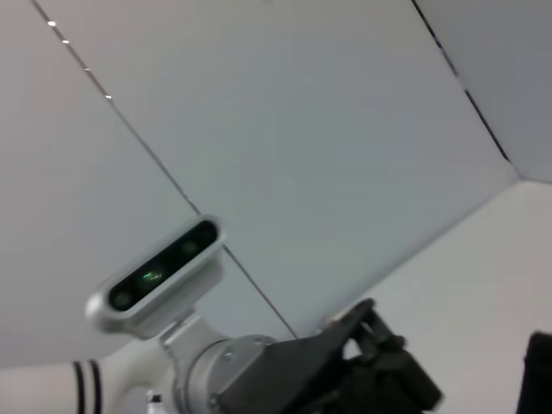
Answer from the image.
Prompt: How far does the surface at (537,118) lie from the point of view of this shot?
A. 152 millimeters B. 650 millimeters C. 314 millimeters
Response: B

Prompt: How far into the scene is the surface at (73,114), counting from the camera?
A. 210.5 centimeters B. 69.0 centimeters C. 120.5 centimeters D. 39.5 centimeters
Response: B

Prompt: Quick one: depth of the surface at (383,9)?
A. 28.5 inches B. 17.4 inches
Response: A

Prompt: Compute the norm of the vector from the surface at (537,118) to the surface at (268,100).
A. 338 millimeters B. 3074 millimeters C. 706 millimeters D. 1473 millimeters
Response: A

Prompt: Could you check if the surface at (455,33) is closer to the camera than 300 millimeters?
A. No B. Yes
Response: A

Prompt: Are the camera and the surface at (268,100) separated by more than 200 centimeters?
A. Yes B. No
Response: B

